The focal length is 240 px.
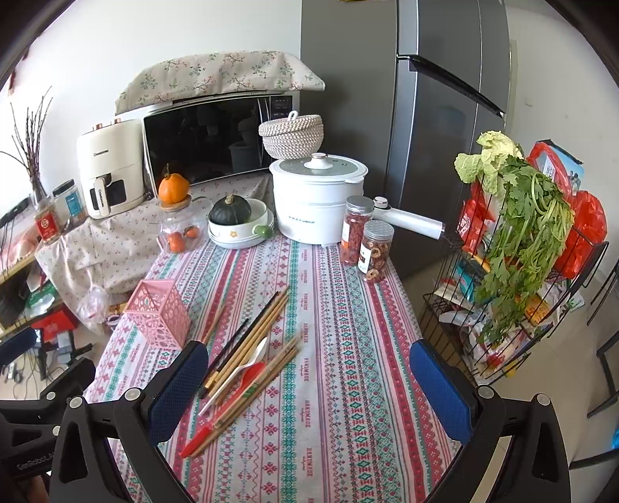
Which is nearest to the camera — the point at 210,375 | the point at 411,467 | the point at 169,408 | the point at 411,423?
the point at 169,408

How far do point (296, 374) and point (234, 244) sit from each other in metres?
0.337

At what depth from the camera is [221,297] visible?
0.444 meters

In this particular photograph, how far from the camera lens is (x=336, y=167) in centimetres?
54.7

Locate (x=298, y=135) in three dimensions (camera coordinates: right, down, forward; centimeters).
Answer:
(-2.6, -28.0, 53.2)

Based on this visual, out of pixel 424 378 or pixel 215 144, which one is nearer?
pixel 424 378

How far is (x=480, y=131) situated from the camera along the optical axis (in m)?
0.704

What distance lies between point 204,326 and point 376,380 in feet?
0.986

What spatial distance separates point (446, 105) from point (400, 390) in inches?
29.36

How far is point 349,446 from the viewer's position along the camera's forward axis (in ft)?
0.730

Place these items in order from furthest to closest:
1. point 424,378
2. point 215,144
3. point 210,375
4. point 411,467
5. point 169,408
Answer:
point 215,144 > point 210,375 > point 411,467 > point 424,378 > point 169,408

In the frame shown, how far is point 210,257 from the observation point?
54.4cm

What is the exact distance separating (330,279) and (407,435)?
1.088 ft

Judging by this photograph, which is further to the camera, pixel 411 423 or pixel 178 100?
pixel 178 100

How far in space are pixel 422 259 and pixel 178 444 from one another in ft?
3.221

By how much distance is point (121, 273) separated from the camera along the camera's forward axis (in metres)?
0.617

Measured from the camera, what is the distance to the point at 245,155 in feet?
2.220

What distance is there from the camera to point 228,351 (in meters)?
0.346

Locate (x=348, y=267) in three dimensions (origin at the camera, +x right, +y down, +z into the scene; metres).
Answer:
(0.085, 0.034, 0.524)

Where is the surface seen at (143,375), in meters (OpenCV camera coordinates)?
(-0.275, 0.195, 0.286)

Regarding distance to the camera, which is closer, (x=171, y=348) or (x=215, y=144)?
(x=171, y=348)

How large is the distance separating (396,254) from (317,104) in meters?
0.640

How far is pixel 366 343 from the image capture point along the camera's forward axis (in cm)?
36.4
